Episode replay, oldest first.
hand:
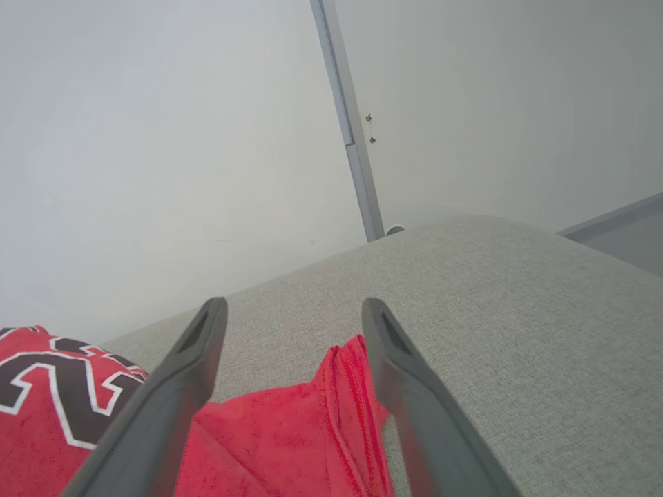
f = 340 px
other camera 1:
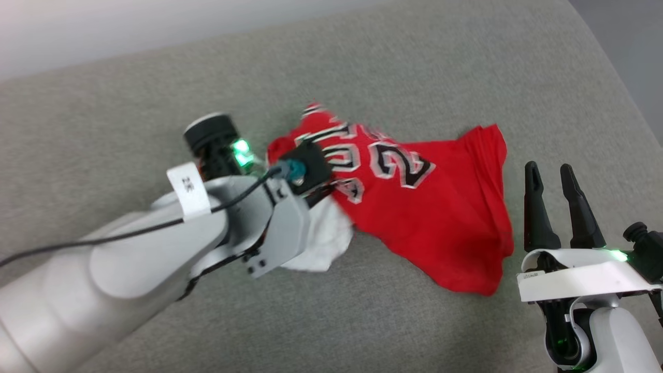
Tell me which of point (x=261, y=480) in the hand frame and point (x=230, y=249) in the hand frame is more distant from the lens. point (x=230, y=249) in the hand frame
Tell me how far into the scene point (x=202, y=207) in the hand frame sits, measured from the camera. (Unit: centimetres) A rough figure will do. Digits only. 56
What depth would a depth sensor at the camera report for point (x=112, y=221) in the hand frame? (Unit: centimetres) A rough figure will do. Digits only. 52
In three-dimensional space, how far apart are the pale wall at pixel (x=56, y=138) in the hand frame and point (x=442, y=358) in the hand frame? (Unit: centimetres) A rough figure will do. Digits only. 58
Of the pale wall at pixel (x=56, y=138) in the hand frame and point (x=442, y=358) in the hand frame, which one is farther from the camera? pale wall at pixel (x=56, y=138) in the hand frame
